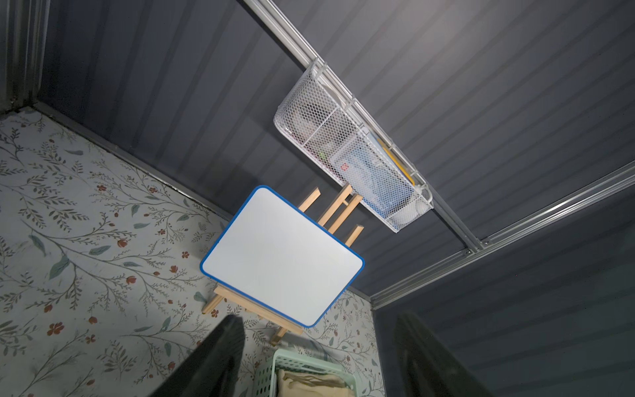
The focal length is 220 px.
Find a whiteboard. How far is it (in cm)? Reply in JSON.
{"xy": [274, 257], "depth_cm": 46.5}
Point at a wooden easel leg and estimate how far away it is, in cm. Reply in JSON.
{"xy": [212, 303], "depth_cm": 47.2}
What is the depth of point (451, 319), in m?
0.727
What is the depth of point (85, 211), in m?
0.435
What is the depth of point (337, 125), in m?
0.421
